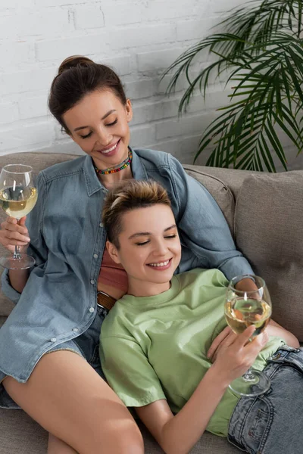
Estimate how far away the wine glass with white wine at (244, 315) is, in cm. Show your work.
Edge pixels: (247, 275), (247, 397)
Real size ~ 25.6 cm
Size in the image = 397 - 275 = 122 px
Focal length ~ 670 px
Distance = focal length * real size / size in the image = 670 * 25.6 / 122 = 140.6 cm
